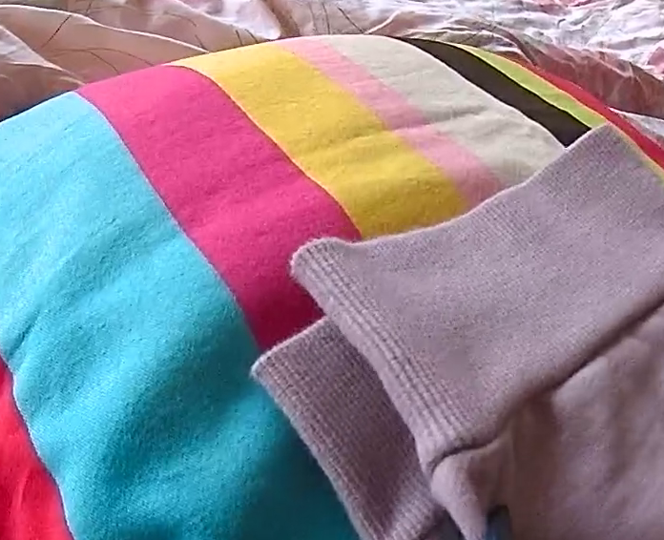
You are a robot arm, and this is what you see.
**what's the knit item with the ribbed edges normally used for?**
It's a piece of clothing, normally worn to keep warm.

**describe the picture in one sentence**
A mauve knit garment with ribbed edges lies against a padded, multicolored striped fabric item, with rumpled pale pink patterned fabric behind.

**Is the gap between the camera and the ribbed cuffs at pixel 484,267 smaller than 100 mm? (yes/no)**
No.

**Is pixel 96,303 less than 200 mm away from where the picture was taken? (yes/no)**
Yes.

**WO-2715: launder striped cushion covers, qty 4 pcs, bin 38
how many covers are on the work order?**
The work order lists 4 pcs.

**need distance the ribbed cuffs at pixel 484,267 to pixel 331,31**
Roughly 381 mm.

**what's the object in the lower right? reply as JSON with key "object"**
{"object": "mauve knit garment with ribbed edges"}

